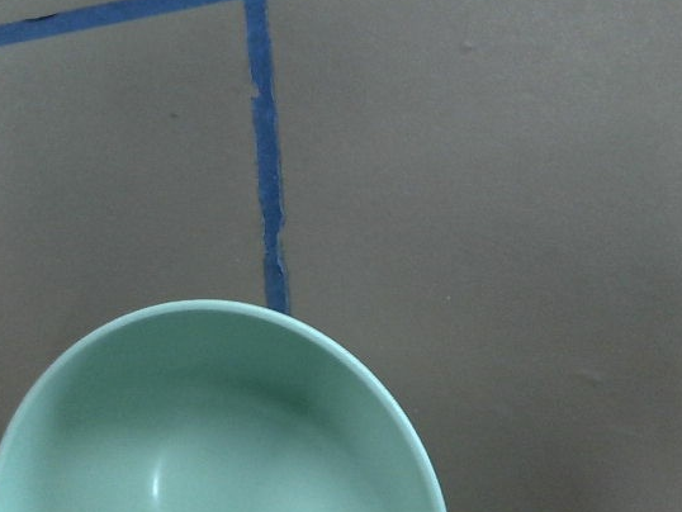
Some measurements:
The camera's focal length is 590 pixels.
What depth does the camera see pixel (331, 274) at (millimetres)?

219

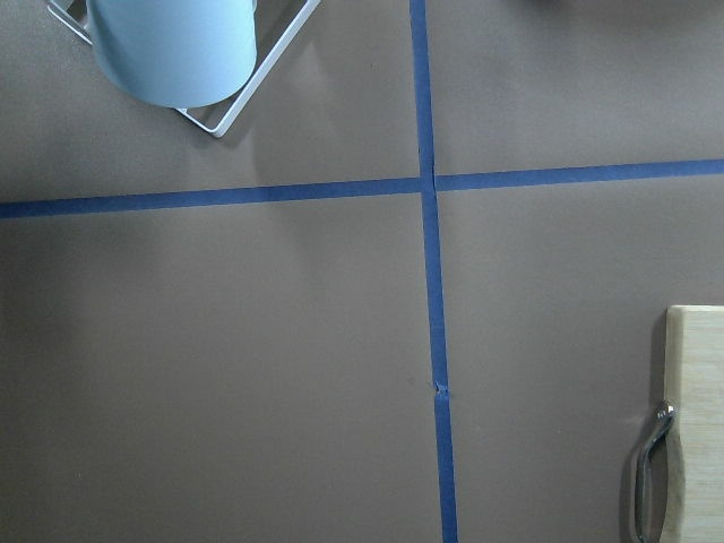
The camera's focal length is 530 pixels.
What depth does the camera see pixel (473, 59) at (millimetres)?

337

